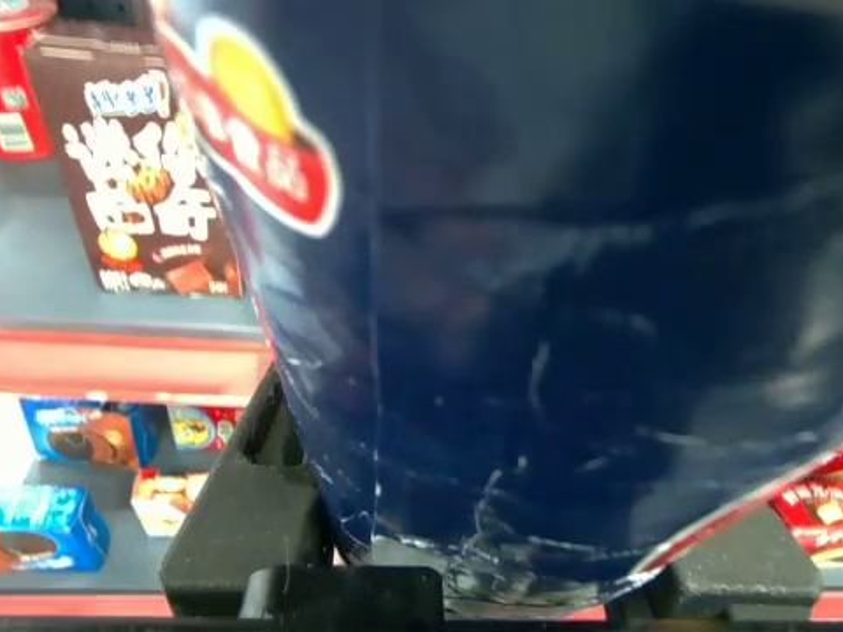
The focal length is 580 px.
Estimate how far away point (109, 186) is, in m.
0.31
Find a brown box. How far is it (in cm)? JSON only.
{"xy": [118, 123], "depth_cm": 28.5}
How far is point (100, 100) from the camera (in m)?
0.28
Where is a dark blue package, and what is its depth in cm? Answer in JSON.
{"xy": [86, 430], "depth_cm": 66.8}
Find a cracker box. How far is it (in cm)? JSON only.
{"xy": [28, 527], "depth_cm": 55.2}
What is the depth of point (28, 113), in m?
0.42
